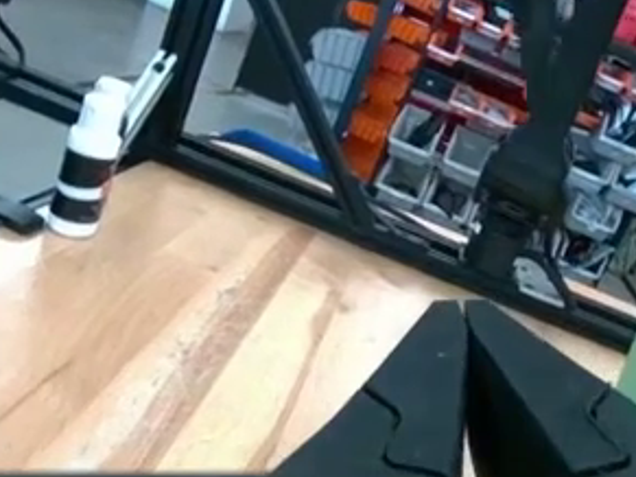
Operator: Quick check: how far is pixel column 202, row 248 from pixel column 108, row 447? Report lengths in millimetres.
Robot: 247 mm
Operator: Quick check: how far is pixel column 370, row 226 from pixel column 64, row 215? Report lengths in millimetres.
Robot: 293 mm
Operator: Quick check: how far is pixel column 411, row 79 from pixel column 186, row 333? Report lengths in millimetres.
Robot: 2149 mm
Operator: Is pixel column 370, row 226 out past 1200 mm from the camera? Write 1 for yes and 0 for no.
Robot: 0
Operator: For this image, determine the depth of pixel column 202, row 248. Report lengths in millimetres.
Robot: 574 mm
